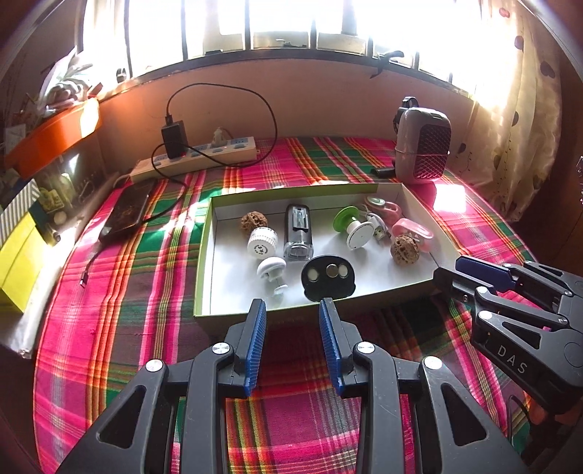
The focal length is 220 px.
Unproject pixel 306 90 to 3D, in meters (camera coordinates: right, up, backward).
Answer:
(0.034, 0.349, -0.411)

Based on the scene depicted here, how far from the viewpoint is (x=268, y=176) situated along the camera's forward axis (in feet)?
1.12

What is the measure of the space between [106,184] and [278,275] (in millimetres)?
495

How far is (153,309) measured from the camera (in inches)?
6.99

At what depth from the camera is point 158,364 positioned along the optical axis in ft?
0.21

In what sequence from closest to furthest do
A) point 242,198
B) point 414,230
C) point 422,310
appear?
point 422,310
point 414,230
point 242,198

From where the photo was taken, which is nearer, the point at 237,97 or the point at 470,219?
the point at 470,219

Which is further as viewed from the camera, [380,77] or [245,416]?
[380,77]

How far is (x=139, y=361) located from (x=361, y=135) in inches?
24.06

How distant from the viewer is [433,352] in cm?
14.7

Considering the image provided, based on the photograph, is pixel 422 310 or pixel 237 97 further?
pixel 237 97

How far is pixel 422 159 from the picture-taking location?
0.29 meters

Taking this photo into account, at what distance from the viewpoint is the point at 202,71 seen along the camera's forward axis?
339 mm

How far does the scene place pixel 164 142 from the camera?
32.8 centimetres

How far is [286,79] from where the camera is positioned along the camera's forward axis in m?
0.39

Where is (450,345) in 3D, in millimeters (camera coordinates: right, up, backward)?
(141, -87, -149)

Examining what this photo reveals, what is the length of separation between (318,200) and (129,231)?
0.25 meters

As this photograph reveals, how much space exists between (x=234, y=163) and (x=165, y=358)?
1.111 ft

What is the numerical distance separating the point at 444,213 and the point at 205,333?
0.35 meters

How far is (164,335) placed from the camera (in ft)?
0.53

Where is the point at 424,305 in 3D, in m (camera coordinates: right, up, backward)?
(0.125, -0.054, -0.180)

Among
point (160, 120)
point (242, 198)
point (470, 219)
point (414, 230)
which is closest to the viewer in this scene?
point (414, 230)

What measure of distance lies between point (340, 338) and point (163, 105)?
0.55m
